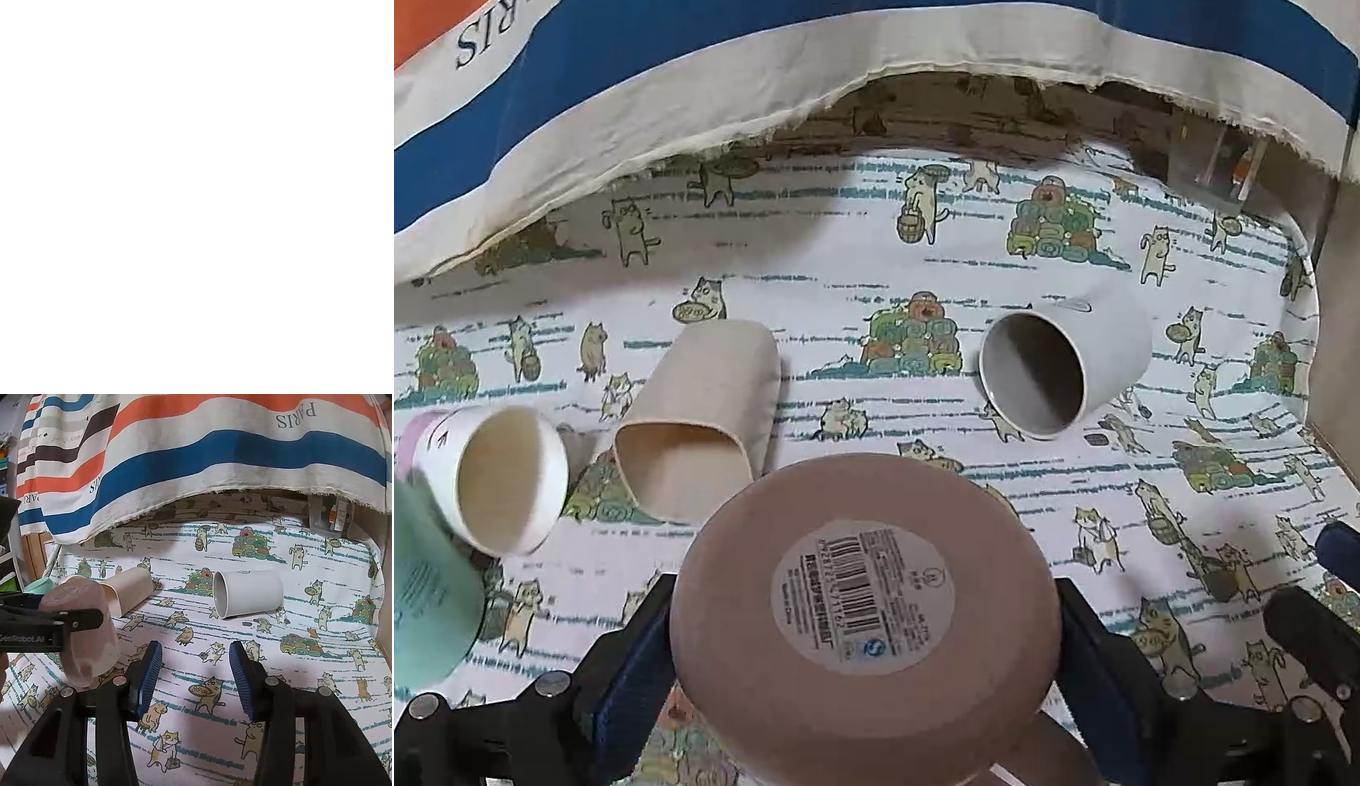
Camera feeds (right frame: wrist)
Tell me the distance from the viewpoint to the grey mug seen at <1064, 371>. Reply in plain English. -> In this image, the depth of the grey mug seen at <1064, 371> is roughly 350 millimetres.
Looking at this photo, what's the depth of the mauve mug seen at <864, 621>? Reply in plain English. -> The z-distance from the camera to the mauve mug seen at <864, 621> is 80 millimetres.
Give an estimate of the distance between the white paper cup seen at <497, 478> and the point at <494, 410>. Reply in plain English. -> The estimated distance from the point at <494, 410> to the white paper cup seen at <497, 478> is 43 millimetres.
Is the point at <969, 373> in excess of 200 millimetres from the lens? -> Yes.
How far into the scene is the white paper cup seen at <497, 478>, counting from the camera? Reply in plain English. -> Along the camera's viewing axis, the white paper cup seen at <497, 478> is 205 millimetres out.
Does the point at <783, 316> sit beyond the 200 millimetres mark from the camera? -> Yes.
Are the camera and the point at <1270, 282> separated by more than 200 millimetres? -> Yes.
